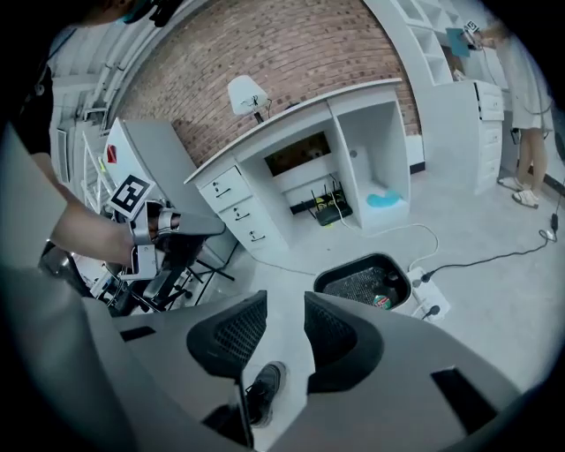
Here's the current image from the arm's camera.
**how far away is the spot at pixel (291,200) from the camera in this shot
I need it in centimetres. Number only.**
127.0

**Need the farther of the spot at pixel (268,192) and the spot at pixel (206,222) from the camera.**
spot at pixel (268,192)

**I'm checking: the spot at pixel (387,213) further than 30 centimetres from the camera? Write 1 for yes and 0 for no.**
1

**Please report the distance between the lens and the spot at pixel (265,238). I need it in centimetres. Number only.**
91.0

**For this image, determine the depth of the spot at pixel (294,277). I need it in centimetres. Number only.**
74.3

